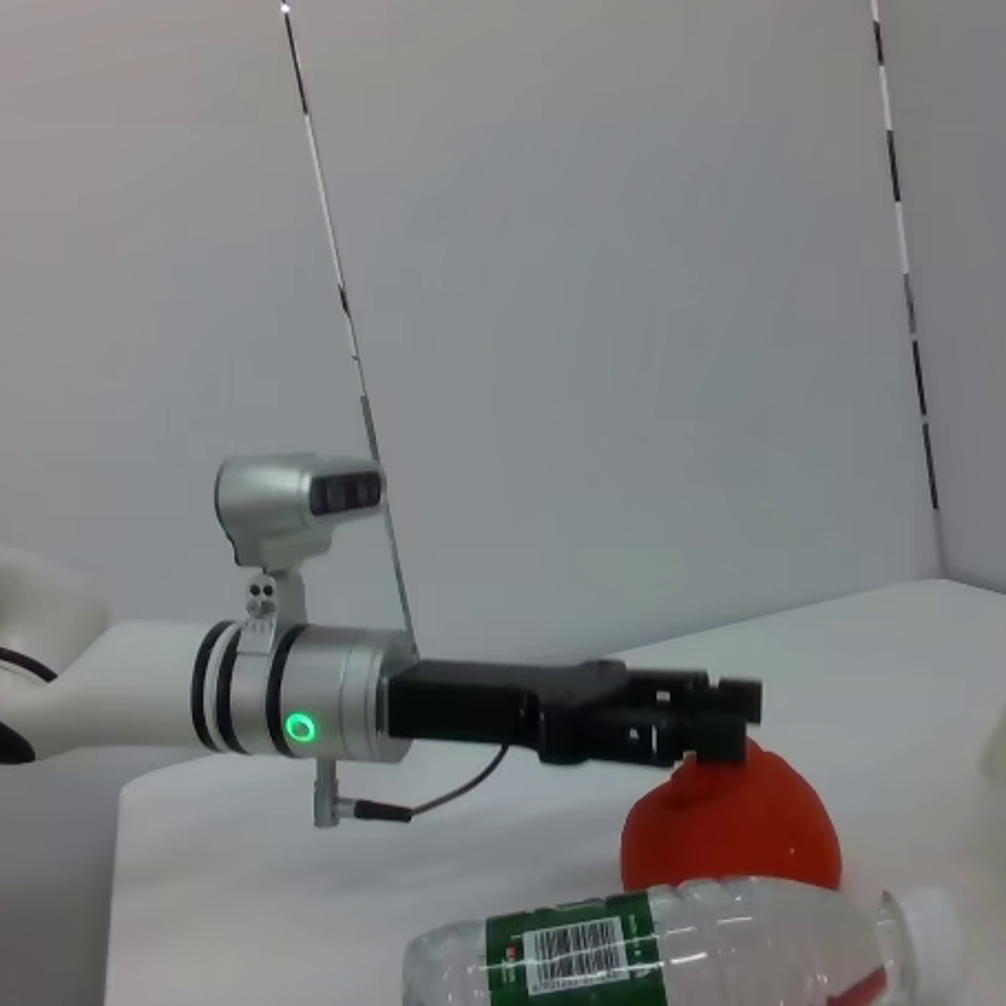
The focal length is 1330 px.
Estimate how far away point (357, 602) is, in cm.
92.0
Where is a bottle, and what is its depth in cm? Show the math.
Location: (746, 960)
Edges: (405, 960), (960, 960)
Span in pixels = 960 − 405 = 555 px
Real span ≈ 18.0 cm
Distance = focal length × real span ÷ span in pixels = 1330 × 18.0 ÷ 555 = 43.1 cm
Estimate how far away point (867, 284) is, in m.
0.979
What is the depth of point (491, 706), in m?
0.543
